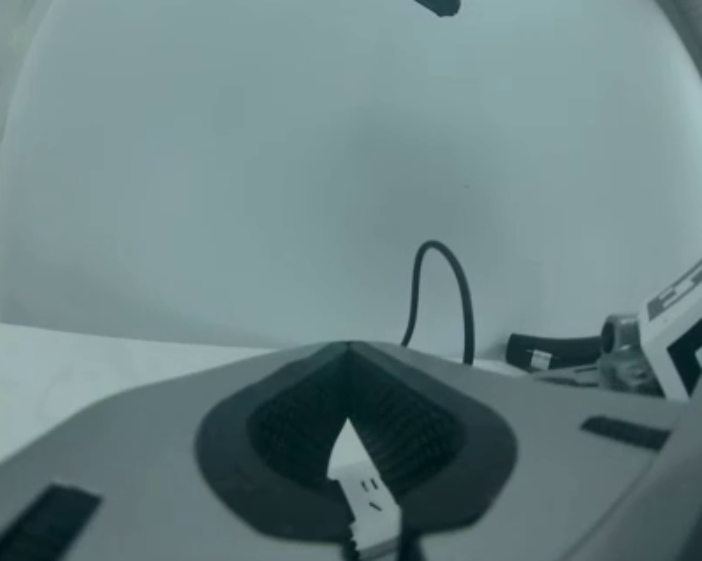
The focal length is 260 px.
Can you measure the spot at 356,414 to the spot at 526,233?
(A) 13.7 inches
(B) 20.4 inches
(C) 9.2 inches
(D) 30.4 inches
A
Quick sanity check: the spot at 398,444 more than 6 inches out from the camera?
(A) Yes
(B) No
B
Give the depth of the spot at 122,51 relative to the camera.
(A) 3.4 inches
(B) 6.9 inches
B
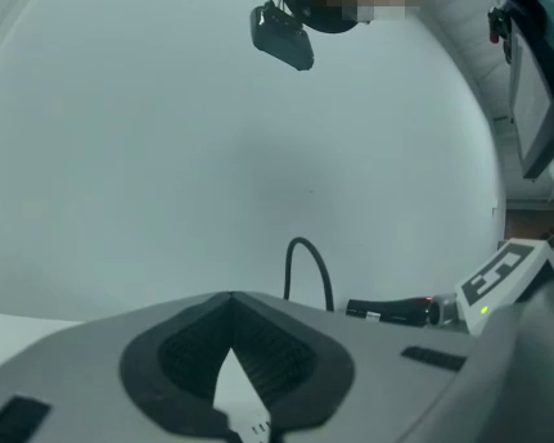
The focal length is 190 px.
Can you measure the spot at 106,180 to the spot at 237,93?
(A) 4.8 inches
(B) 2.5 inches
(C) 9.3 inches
C
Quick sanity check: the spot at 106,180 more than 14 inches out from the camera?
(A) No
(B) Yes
A
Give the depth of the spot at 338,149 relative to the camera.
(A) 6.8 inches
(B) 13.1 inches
B
